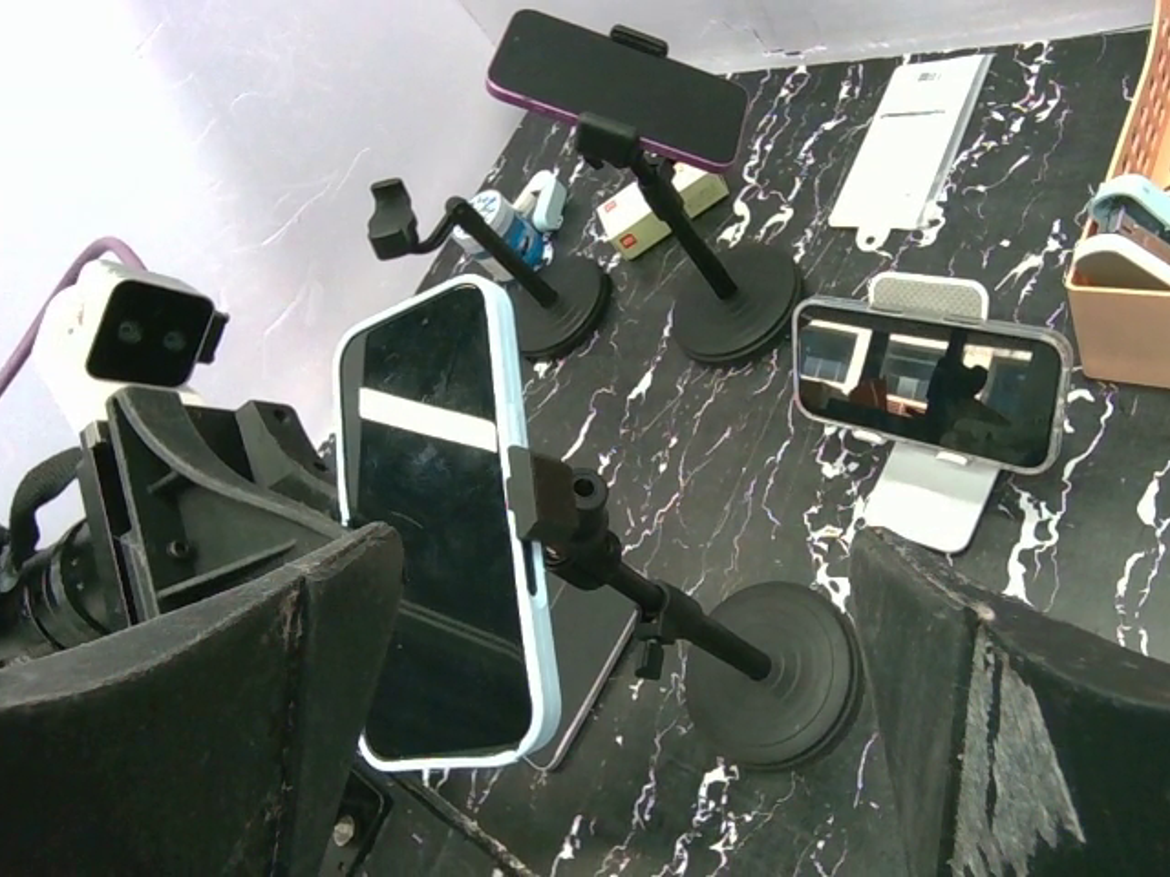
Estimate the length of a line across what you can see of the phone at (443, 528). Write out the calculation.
Physical size ~ 14.9 cm
Opposite edges: (424, 292), (464, 766)
Size in pixels = sqrt((464 - 424)**2 + (766 - 292)**2) = 476 px
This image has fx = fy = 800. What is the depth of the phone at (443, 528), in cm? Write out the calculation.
Distance from the camera = focal length * physical size / size in pixels = 800 * 14.9 / 476 = 25.0 cm
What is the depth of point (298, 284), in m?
0.860
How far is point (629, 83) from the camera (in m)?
0.454
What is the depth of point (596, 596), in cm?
56.7
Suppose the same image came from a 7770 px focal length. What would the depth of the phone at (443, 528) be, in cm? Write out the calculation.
Distance from the camera = focal length * physical size / size in pixels = 7770 * 14.9 / 476 = 243.2 cm
